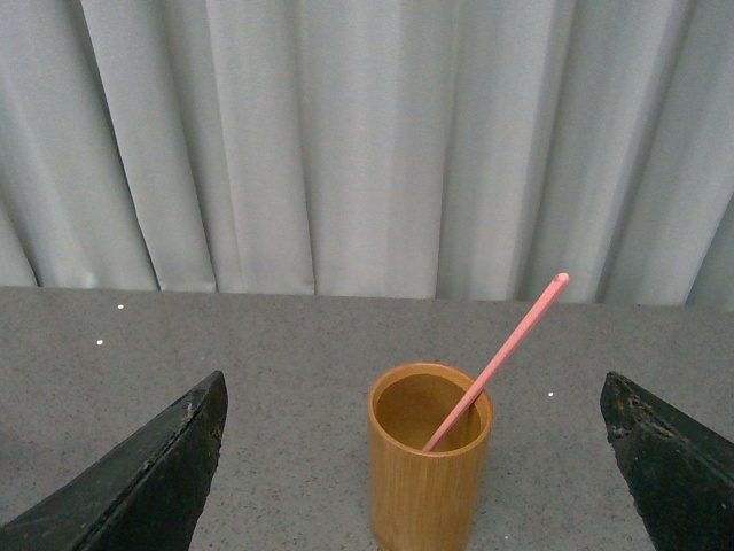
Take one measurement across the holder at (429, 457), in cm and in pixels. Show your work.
True size ≈ 7.4 cm
Opposite edges: (369, 456), (485, 456)
Size in the image = 485 - 369 = 116 px
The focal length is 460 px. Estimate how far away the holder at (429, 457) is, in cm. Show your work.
Distance = focal length × true size / size in the image = 460 × 7.4 / 116 = 29.3 cm
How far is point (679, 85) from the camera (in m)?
0.529
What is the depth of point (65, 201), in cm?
58.6
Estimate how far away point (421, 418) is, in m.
0.353
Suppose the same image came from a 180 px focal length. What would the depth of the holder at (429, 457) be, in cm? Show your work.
Distance = focal length × true size / size in the image = 180 × 7.4 / 116 = 11.5 cm
